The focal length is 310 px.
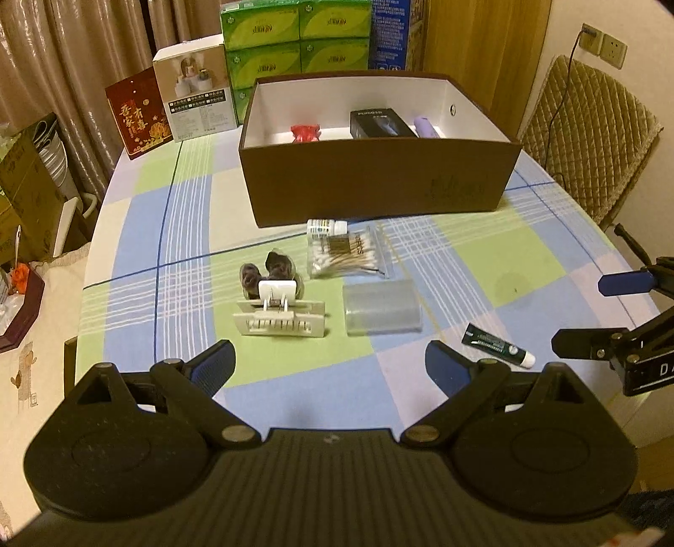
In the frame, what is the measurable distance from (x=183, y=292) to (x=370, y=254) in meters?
0.222

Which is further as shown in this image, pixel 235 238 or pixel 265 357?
pixel 235 238

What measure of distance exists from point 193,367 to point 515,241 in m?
0.423

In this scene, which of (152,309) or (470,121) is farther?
(470,121)

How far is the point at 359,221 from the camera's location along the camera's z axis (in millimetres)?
407

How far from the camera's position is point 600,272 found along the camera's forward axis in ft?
1.138

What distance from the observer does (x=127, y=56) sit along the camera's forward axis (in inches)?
36.14

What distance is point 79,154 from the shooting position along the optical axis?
108.9 cm

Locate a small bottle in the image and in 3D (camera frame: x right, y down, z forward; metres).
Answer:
(326, 227), at (-0.007, -0.050, 0.368)

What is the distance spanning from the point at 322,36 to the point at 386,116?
7.72 inches

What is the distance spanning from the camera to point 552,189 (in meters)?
0.462

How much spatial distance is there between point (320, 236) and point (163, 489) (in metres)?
0.337

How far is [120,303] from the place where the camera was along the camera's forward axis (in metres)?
0.325

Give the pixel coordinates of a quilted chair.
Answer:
(590, 142)

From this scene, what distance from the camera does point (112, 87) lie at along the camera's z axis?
1.234 feet

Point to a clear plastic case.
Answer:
(381, 306)

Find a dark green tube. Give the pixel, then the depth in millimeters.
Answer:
(497,344), 281 millimeters

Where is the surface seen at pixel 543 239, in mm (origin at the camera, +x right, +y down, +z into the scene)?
(310, -45, 388)

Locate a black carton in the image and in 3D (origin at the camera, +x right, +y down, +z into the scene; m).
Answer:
(379, 123), at (0.076, -0.240, 0.473)

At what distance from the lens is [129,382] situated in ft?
0.259

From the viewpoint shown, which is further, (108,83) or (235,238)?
(108,83)

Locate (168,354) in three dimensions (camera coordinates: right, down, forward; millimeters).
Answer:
(-174, 89, 292)

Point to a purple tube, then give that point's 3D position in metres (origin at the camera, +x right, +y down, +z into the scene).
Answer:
[426, 126], at (0.168, -0.260, 0.509)
